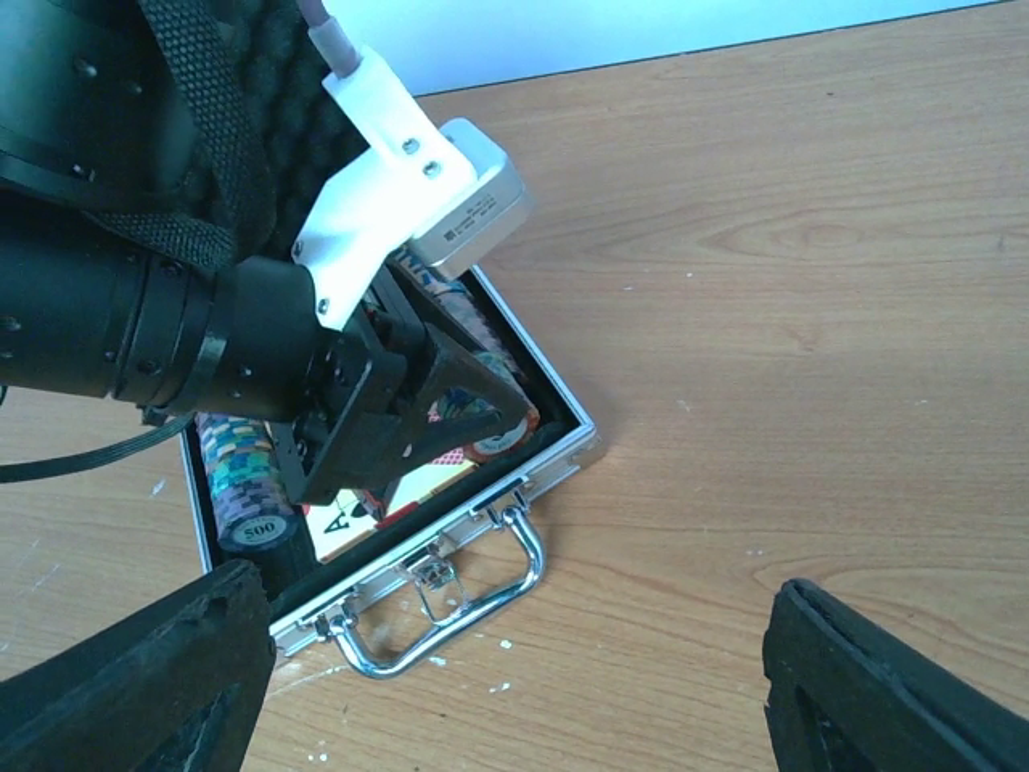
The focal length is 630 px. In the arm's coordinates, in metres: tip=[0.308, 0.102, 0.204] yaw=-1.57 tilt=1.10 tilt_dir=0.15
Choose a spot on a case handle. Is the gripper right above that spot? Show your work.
Case handle: at (341, 628)
Where the gripper would land: (667, 728)
Gap right in the image ≈ -0.138 m
Gap up in the image ≈ 0.042 m
Image right, in the arm's axes = (cos(yaw), sin(yaw)) = (cos(-1.57), sin(-1.57)) = (0.001, -1.000)
Image up, in the arm's axes = (-sin(yaw), cos(yaw)) = (1.000, 0.001)
Move = gap right * image right + gap up * image up = -0.138 * (0.001, -1.000) + 0.042 * (1.000, 0.001) = (0.042, 0.138) m
New position = tip + move = (0.308, 0.102) + (0.042, 0.138) = (0.350, 0.240) m
Distance to move = sqrt(0.042^2 + 0.138^2) = 0.144 m
Lined up (within 0.02 m)? 0.144 >= 0.02, so no
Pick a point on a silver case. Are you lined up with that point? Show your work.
Silver case: at (420, 562)
Where the gripper would land: (667, 728)
Gap right in the image ≈ -0.099 m
Gap up in the image ≈ 0.068 m
Image right, in the arm's axes = (cos(yaw), sin(yaw)) = (cos(-1.57), sin(-1.57)) = (0.001, -1.000)
Image up, in the arm's axes = (-sin(yaw), cos(yaw)) = (1.000, 0.001)
Move = gap right * image right + gap up * image up = -0.099 * (0.001, -1.000) + 0.068 * (1.000, 0.001) = (0.068, 0.099) m
New position = tip + move = (0.308, 0.102) + (0.068, 0.099) = (0.376, 0.201) m
Distance to move = sqrt(0.068^2 + 0.099^2) = 0.120 m
Lined up (within 0.02 m)? 0.120 >= 0.02, so no
